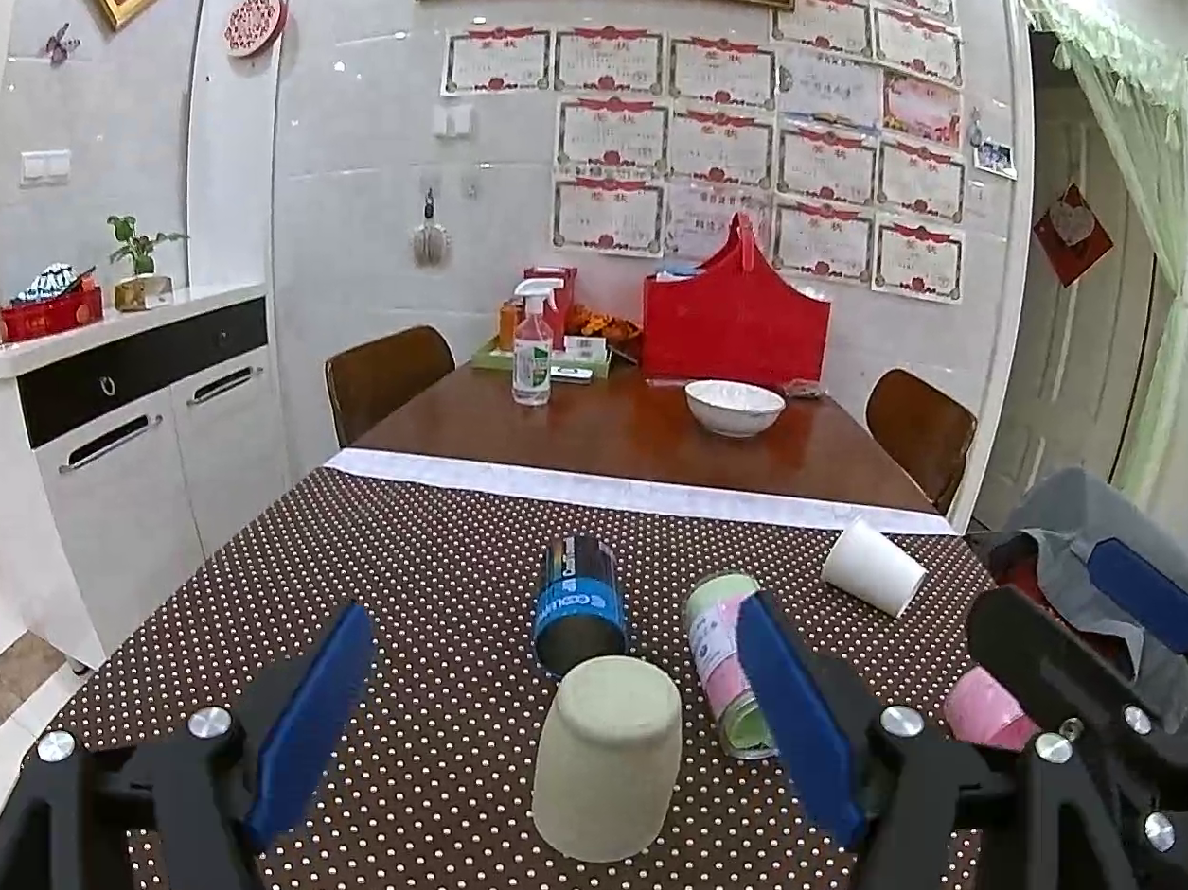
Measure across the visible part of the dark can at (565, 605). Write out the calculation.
True size ≈ 6.5 cm
Opposite edges: (533, 614), (620, 592)
Size in the image = √((620 - 533)² + (614 - 592)²) = 90 px
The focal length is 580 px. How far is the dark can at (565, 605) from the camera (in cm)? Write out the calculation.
Depth = focal length × true size / size in the image = 580 × 6.5 / 90 = 41.9 cm
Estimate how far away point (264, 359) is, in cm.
158.4
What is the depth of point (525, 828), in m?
0.29
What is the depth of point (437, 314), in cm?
152.1
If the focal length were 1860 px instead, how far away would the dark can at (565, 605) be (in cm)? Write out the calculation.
Depth = focal length × true size / size in the image = 1860 × 6.5 / 90 = 134.3 cm
